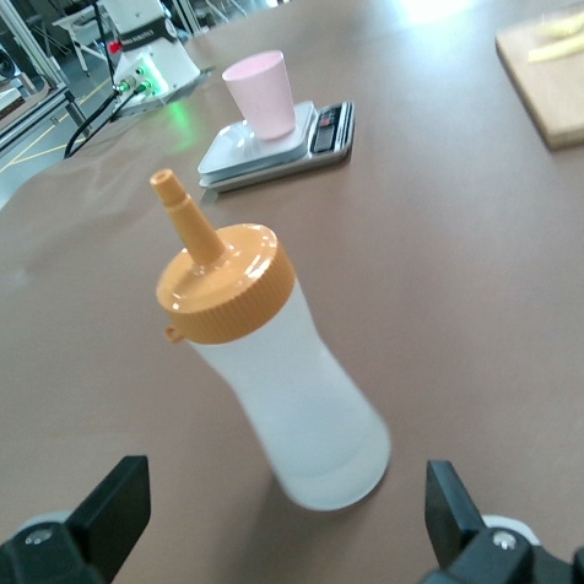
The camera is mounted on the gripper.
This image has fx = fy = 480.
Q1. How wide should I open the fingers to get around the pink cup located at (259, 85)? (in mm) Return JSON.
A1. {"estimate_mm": 64}

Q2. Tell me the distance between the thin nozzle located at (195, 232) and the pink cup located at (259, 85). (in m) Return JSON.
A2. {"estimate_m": 0.424}

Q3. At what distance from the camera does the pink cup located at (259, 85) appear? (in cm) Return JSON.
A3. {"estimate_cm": 54.0}

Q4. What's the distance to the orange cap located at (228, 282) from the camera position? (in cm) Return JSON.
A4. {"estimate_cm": 17.2}

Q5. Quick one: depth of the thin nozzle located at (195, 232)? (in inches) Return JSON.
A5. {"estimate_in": 7.0}

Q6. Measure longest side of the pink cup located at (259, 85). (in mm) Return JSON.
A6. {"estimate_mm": 101}

